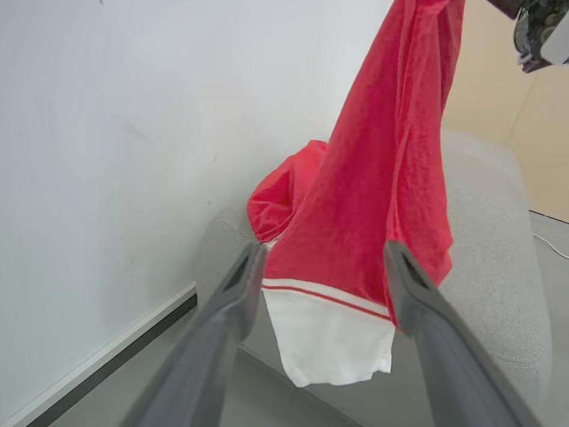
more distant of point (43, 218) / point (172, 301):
Point (172, 301)
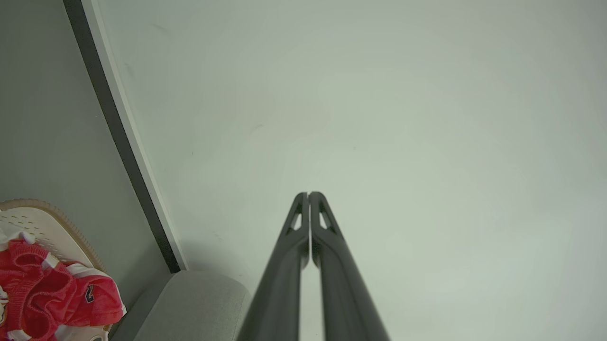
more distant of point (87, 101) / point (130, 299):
Point (130, 299)
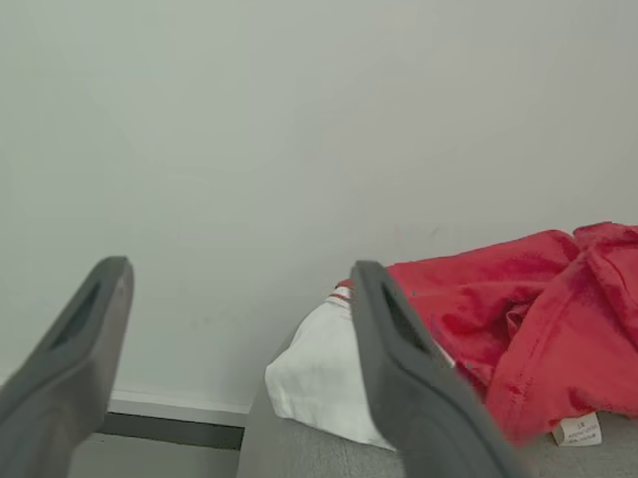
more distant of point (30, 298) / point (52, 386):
Point (30, 298)
